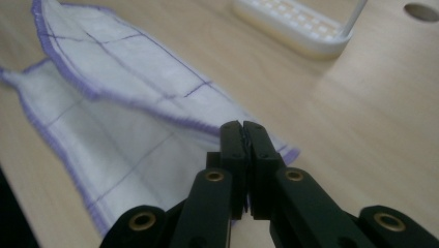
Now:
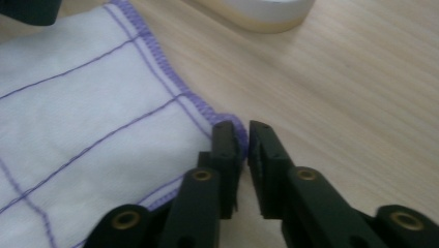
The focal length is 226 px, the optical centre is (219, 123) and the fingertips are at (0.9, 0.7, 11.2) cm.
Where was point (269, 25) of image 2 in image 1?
[320, 55]
